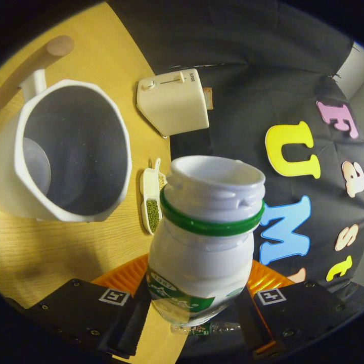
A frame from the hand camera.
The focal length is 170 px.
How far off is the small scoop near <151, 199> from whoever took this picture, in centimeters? 36.0
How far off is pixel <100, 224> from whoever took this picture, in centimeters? 20.1
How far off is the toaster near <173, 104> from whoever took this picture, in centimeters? 36.5
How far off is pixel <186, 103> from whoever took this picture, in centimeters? 36.5
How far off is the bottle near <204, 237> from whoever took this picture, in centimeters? 6.1
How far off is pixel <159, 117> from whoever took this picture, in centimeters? 41.9
